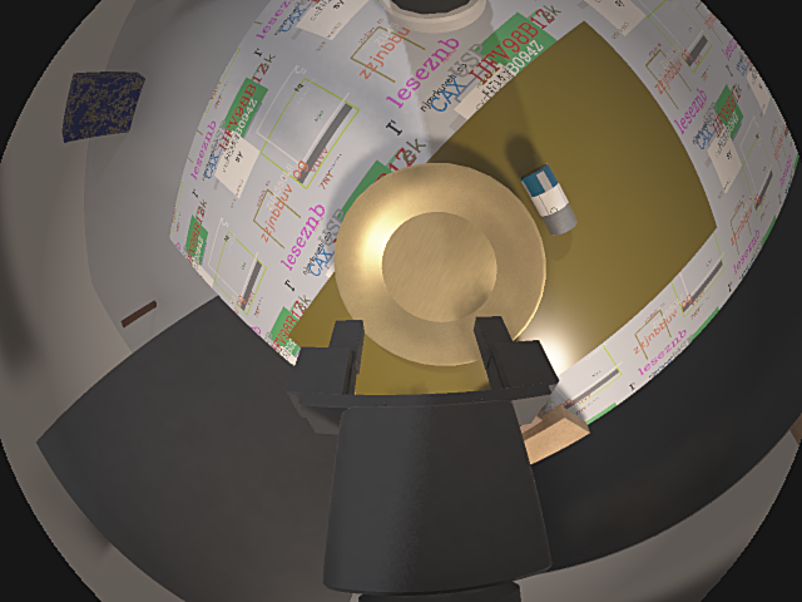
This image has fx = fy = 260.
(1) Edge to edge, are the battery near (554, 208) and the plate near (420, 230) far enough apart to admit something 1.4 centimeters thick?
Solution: No.
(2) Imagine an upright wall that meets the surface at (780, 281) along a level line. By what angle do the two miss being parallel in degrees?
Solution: 0
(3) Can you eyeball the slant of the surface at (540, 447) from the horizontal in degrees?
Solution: 13
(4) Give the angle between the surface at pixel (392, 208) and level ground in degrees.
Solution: 25
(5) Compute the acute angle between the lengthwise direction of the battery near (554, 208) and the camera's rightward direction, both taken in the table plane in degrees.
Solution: 53
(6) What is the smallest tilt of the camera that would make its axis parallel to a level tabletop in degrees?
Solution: 61
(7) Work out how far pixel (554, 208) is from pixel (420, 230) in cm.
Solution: 10.9
